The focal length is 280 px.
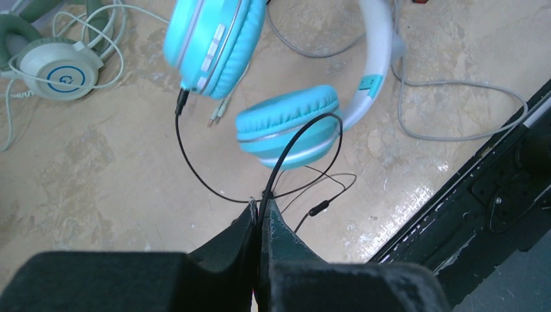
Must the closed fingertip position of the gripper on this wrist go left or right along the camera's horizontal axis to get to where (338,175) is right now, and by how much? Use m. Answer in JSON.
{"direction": "right", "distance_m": 0.099}

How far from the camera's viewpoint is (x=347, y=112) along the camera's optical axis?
0.820 feet

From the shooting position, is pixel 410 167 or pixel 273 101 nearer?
pixel 273 101

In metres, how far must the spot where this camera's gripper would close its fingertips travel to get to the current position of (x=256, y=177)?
0.300

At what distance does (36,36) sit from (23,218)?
316 millimetres

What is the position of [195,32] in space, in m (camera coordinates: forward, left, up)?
(0.177, 0.054, 0.080)

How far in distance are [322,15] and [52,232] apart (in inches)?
23.13

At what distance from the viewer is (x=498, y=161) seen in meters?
0.408

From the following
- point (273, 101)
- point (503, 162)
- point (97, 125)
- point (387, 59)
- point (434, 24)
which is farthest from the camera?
point (97, 125)

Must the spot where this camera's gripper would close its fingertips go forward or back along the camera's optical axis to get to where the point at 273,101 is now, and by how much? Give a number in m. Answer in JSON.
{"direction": "forward", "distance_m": 0.059}

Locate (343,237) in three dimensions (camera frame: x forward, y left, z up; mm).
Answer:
(423, -97, -120)

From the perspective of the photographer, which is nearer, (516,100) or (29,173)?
(516,100)

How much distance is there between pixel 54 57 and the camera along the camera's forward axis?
1.337 feet

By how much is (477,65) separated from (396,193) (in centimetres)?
23.9

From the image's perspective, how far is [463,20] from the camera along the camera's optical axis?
1.454 feet

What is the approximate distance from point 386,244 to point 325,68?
29.1cm

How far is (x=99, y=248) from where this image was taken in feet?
1.504

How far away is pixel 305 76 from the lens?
0.458 metres

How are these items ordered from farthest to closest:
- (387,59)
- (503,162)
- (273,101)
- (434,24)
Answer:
(434,24) → (503,162) → (387,59) → (273,101)

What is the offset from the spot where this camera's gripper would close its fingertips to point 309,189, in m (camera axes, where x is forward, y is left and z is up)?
(0.288, -0.054, -0.023)

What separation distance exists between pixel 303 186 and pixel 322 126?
0.779 ft

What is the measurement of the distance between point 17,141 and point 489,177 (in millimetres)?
785

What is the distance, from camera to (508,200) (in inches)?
15.58

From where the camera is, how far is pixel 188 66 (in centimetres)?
18.8

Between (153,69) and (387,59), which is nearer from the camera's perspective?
(387,59)

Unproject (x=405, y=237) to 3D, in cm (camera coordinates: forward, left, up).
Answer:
(41.2, -18.6, -11.7)

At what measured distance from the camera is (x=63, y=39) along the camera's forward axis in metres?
0.423
